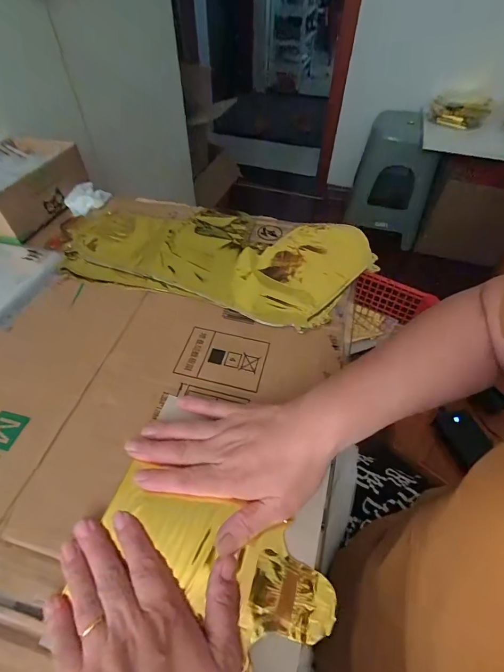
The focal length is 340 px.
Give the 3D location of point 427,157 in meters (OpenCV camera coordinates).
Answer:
(0.858, -0.876, 1.662)

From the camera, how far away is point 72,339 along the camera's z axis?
381 millimetres

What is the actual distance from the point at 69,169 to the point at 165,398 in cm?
48.0

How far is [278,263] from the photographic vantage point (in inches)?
17.70

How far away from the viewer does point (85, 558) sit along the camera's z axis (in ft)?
0.798

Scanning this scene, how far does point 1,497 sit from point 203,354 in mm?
211

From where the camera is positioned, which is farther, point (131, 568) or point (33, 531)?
point (33, 531)

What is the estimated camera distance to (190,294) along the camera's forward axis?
0.425m

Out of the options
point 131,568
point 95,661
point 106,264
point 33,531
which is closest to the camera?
point 95,661

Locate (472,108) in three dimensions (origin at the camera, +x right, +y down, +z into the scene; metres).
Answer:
(1.001, -1.032, 1.538)

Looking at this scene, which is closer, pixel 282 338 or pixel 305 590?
pixel 305 590

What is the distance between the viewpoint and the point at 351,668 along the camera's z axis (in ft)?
0.905

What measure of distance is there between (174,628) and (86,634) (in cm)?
5.7

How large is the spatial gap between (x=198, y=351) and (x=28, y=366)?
0.592ft

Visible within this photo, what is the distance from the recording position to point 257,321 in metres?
0.399

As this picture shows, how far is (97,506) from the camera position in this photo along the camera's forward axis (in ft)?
0.920

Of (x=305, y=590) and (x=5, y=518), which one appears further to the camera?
(x=5, y=518)

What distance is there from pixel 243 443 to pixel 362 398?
0.341ft

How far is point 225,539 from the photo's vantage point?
244mm

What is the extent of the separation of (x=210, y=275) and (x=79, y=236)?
8.30 inches

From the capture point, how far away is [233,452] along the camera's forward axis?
0.907 ft

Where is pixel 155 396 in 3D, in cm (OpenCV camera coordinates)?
(-9.6, 6.1, 33.8)

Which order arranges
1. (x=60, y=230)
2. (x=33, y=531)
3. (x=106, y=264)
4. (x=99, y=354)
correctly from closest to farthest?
1. (x=33, y=531)
2. (x=99, y=354)
3. (x=106, y=264)
4. (x=60, y=230)
